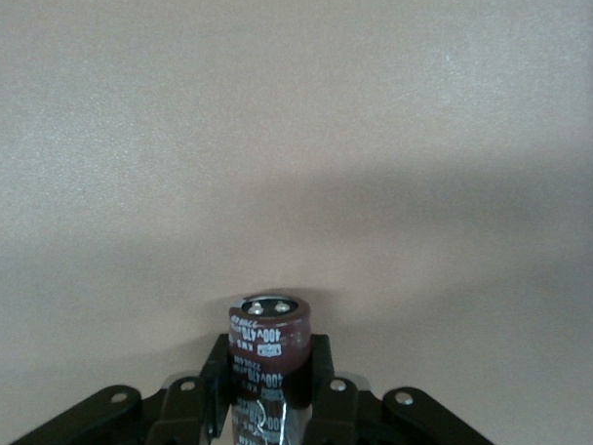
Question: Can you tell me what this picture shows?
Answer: A black two-fingered gripper is holding a dark brown cylindrical capacitor with white printing above a plain, pale greyish surface.

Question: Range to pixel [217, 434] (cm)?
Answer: 12.7

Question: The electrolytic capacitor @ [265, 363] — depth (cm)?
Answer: 12.7

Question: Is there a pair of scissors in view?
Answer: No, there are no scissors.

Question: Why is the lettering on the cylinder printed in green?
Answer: It isn't green; the lettering is white.

